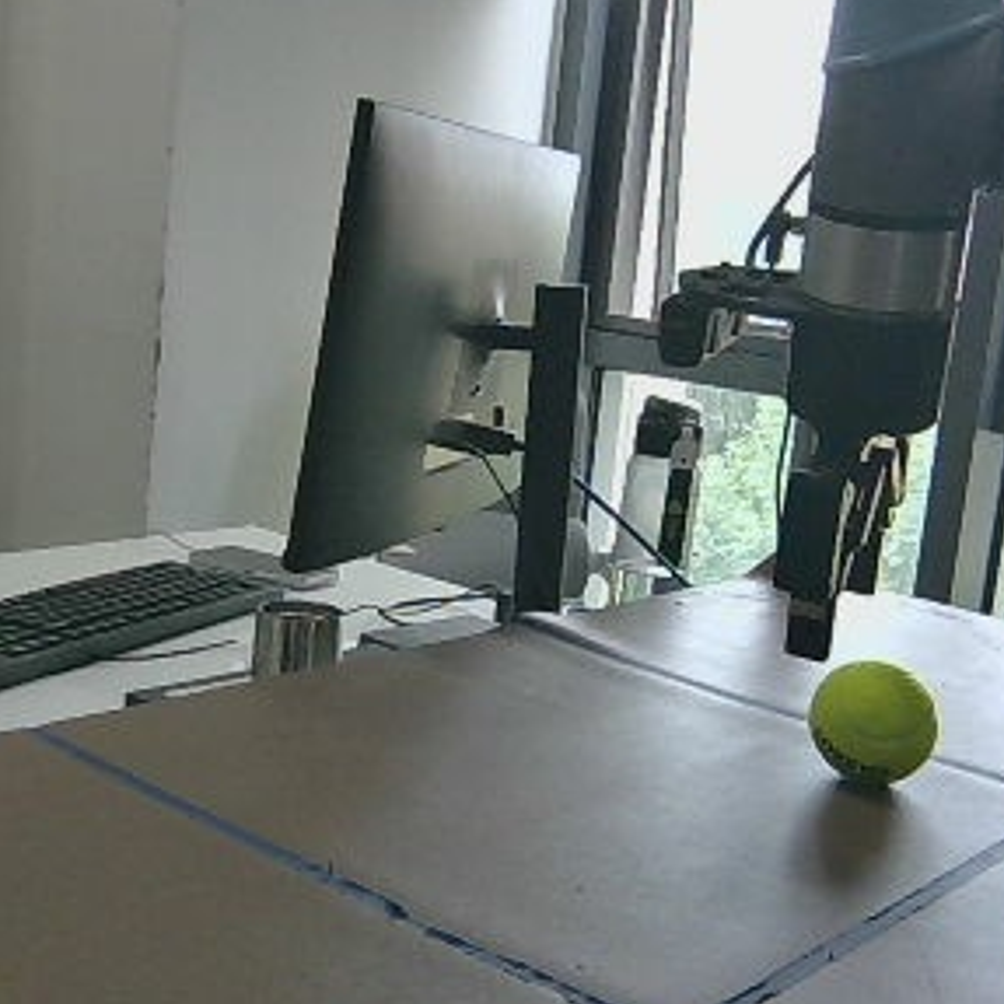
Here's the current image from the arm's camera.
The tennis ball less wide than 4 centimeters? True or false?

false

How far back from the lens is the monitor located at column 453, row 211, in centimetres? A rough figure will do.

~120 centimeters

